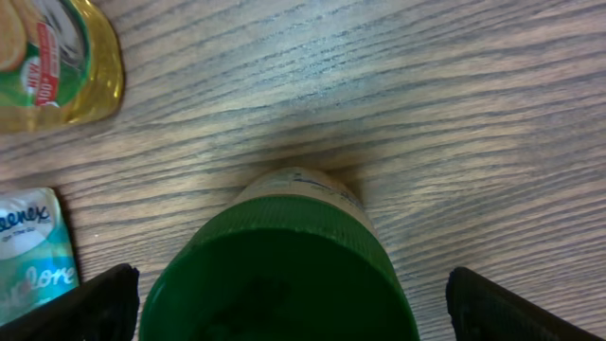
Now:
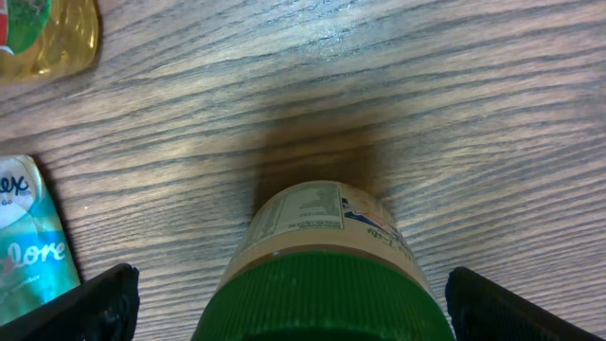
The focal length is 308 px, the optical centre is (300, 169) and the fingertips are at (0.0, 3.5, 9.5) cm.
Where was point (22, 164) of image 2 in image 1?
[45, 195]
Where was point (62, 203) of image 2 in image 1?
[74, 231]
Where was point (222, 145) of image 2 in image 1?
[222, 181]
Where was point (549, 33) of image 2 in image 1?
[492, 94]
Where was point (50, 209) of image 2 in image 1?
[64, 236]
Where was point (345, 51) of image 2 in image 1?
[327, 105]
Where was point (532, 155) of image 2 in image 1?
[487, 193]
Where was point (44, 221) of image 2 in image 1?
[58, 247]
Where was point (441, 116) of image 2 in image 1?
[409, 160]
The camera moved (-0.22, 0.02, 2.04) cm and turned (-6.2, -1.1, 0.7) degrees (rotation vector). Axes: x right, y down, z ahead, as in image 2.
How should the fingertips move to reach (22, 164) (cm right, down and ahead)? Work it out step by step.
In image 1: (45, 195)
Lens distortion: small
With the camera's turn undone = (45, 195) rotated by (6.2, 1.1, -0.7) degrees = (56, 164)
Disparity in x = 56 - 22 = 34 px
Pixels from centre = 56 - 300 = -244 px
Depth = (focal length · move right - pixels from centre · move ahead) / disparity = (308 · (-0.22) - (-244) · 2.04) / 34 = (-67.76 - (-497.76)) / 34 = 430 / 34 = 12.6 cm
Right of the camera = (x - centre x) · depth / focal length = (22 - 300) · 12.6 / 308 = -11.4 cm
Down from the camera = (y - centre y) · depth / focal length = (164 - 169) · 12.6 / 308 = -0.2 cm
From the fingertips = (right, down, depth) - fingertips = (-11.4, -0.2, 12.6) - (0.0, 3.5, 9.5) = (-11.4, -3.7, 3.1) cm
Between the fingers? no
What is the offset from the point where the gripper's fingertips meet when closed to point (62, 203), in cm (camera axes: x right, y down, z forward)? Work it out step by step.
In image 1: (74, 231)
Lens distortion: small
With the camera's turn undone = (74, 231) rotated by (6.2, 1.1, -0.7) degrees = (87, 199)
Disparity in x = 87 - 62 = 25 px
Pixels from centre = 87 - 300 = -213 px
Depth = (focal length · move right - pixels from centre · move ahead) / disparity = (308 · (-0.22) - (-213) · 2.04) / 25 = (-67.76 - (-434.52)) / 25 = 366.76 / 25 = 14.7 cm
Right of the camera = (x - centre x) · depth / focal length = (62 - 300) · 14.7 / 308 = -11.4 cm
Down from the camera = (y - centre y) · depth / focal length = (203 - 169) · 14.7 / 308 = 1.6 cm
From the fingertips = (right, down, depth) - fingertips = (-11.4, 1.6, 14.7) - (0.0, 3.5, 9.5) = (-11.4, -1.9, 5.2) cm
Between the fingers? no
